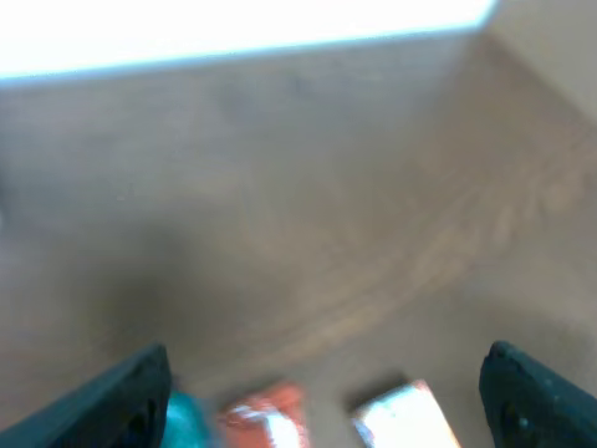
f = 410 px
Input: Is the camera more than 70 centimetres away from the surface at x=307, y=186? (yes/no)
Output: No
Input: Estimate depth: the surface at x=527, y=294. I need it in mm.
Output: Its depth is about 372 millimetres.
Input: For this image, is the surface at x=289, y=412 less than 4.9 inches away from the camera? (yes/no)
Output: No
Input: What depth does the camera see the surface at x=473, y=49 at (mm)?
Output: Approximately 643 millimetres.
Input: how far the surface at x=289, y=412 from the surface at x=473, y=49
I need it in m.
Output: Close to 0.633 metres.
